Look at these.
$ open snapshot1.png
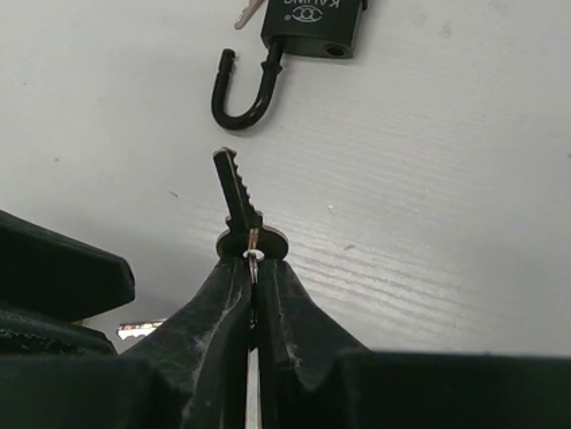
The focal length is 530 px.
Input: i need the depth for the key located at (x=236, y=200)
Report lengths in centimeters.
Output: 14.9 cm
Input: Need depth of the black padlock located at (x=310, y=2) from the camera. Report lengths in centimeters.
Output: 29.1 cm
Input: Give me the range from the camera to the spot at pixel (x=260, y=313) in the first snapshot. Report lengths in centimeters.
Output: 11.2 cm
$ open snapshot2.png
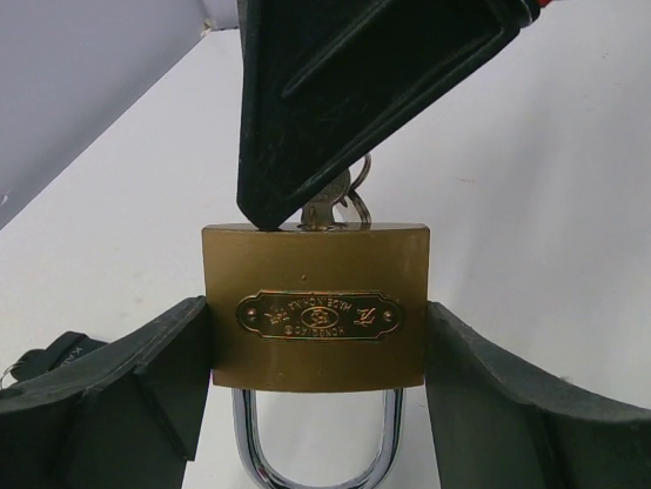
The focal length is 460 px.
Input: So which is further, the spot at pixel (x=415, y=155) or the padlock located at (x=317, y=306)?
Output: The spot at pixel (x=415, y=155)
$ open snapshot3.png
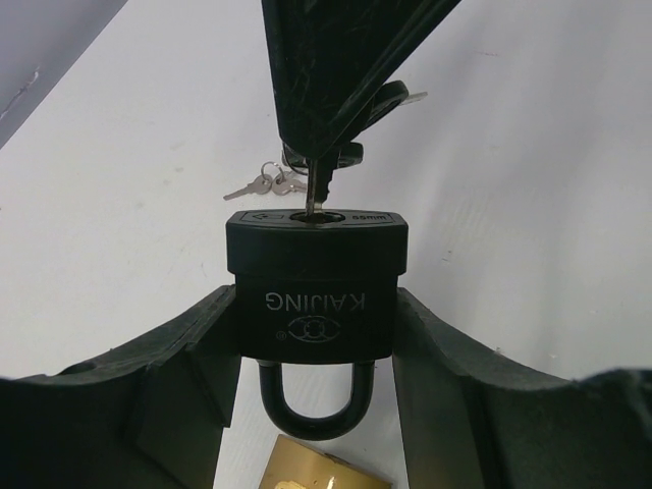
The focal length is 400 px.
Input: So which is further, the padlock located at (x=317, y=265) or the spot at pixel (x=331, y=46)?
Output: The padlock located at (x=317, y=265)
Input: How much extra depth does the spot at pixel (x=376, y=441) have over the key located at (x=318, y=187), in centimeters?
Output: 9.7 cm
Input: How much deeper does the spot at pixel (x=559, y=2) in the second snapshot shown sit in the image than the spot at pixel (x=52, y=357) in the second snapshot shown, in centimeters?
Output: 18.3 cm
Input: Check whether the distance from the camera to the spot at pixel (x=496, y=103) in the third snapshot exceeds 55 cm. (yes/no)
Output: No
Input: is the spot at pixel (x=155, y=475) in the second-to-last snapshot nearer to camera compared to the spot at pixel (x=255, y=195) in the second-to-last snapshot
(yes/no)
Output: Yes
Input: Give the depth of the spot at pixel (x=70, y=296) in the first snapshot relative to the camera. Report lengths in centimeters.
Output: 17.4 cm
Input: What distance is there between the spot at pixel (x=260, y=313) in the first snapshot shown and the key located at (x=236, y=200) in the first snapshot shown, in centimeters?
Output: 4.6 cm
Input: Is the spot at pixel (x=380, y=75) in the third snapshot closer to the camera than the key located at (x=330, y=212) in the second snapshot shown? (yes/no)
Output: Yes
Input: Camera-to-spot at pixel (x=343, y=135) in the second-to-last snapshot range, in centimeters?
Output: 12.0 cm
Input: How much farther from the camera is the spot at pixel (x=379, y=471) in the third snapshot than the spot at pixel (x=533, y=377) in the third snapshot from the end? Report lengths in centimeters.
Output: 17.9 cm
